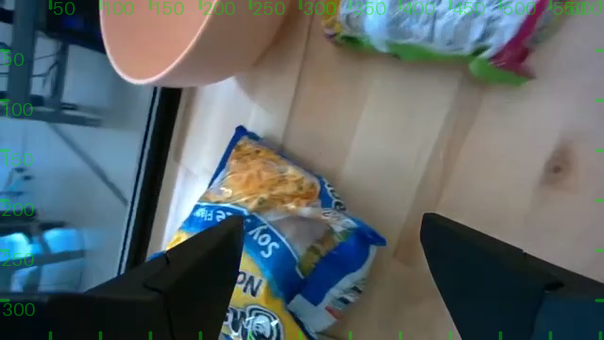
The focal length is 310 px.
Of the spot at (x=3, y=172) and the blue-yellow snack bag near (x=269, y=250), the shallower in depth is the blue-yellow snack bag near (x=269, y=250).
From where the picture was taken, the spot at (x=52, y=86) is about 2.251 metres away.
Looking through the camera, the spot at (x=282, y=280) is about 0.144 metres away.
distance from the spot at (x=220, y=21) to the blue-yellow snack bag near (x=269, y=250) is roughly 0.111 metres
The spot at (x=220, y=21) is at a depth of 0.141 metres.
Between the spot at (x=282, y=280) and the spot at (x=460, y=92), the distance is 0.122 metres.
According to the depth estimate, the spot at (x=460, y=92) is 0.143 metres from the camera.
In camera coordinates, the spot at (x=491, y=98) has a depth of 0.135 metres.
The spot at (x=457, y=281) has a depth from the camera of 0.085 metres.
